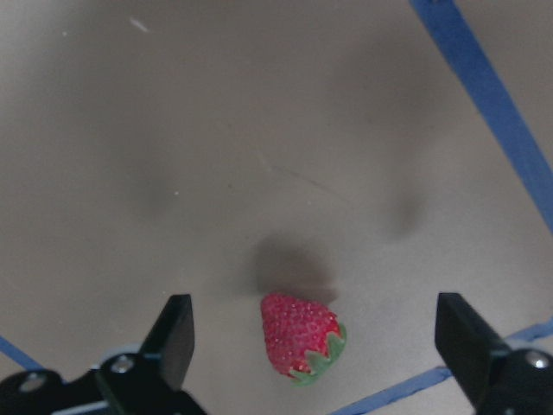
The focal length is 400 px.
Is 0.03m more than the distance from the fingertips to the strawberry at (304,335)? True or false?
true
